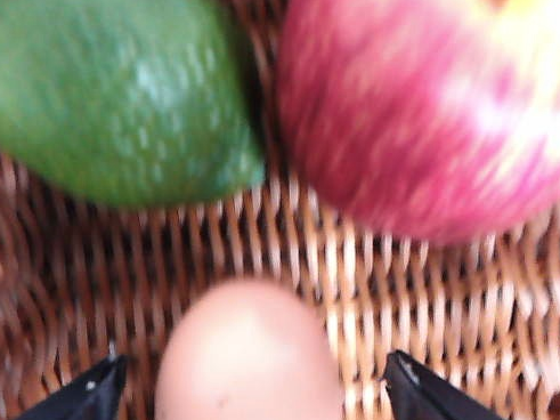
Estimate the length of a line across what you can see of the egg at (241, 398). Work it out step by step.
Real span ≈ 4.1 cm
Opposite edges: (155, 398), (342, 398)
Span in pixels = 342 − 155 = 187 px
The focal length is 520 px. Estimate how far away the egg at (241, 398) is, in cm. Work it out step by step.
Depth = focal length × real span / span in pixels = 520 × 4.1 / 187 = 11.4 cm
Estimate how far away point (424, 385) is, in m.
0.105
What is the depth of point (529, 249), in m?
0.142
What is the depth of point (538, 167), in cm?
7.9
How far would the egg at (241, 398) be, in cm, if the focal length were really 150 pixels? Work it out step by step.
Depth = focal length × real span / span in pixels = 150 × 4.1 / 187 = 3.3 cm
